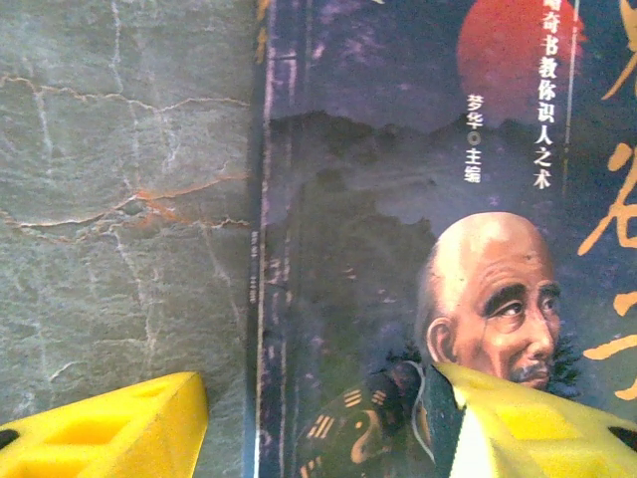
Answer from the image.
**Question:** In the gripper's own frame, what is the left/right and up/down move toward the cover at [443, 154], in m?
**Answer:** Shift 0.030 metres right and 0.049 metres up.

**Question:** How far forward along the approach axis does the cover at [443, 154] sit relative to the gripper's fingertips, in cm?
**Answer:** About 2.5 centimetres along the axis.

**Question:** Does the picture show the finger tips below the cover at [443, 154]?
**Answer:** Yes.

